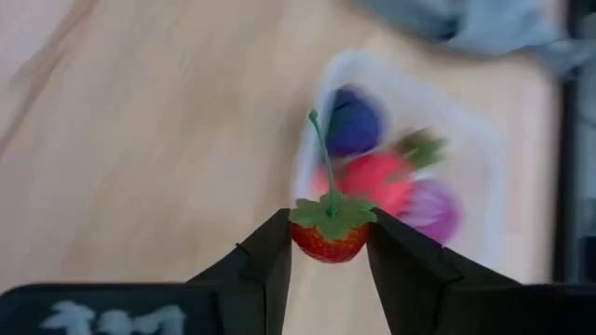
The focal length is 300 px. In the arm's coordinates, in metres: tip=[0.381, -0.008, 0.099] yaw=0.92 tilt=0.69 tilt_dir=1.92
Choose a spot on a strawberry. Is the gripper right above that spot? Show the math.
Strawberry: pixel (329, 234)
Where the gripper would land: (328, 220)
Error right in the image: about -0.009 m
Error up in the image: about -0.004 m
Image right, in the arm's axes = (cos(yaw), sin(yaw)) = (cos(0.92), sin(0.92)) = (0.606, 0.796)
Image up, in the arm's axes = (-sin(yaw), cos(yaw)) = (-0.796, 0.606)
Move = error right * image right + error up * image up = -0.009 * (0.606, 0.796) + (-0.004) * (-0.796, 0.606) = (-0.002, -0.010) m
New position = tip + move = (0.381, -0.008) + (-0.002, -0.010) = (0.379, -0.018) m
Length of the move = sqrt((-0.002)^2 + (-0.010)^2) = 0.010 m
Lined up (within 0.02 m)? 0.010 < 0.02, so yes
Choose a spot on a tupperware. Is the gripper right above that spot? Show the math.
Tupperware: pixel (484, 200)
Where the gripper would land: (328, 220)
Error right in the image: about 0.249 m
Error up in the image: about 0.028 m
Image right, in the arm's axes = (cos(yaw), sin(yaw)) = (cos(0.92), sin(0.92)) = (0.606, 0.796)
Image up, in the arm's axes = (-sin(yaw), cos(yaw)) = (-0.796, 0.606)
Move = error right * image right + error up * image up = 0.249 * (0.606, 0.796) + 0.028 * (-0.796, 0.606) = (0.129, 0.215) m
New position = tip + move = (0.381, -0.008) + (0.129, 0.215) = (0.510, 0.207) m
Length of the move = sqrt(0.129^2 + 0.215^2) = 0.251 m
Lined up (within 0.02 m)? 0.251 >= 0.02, so no
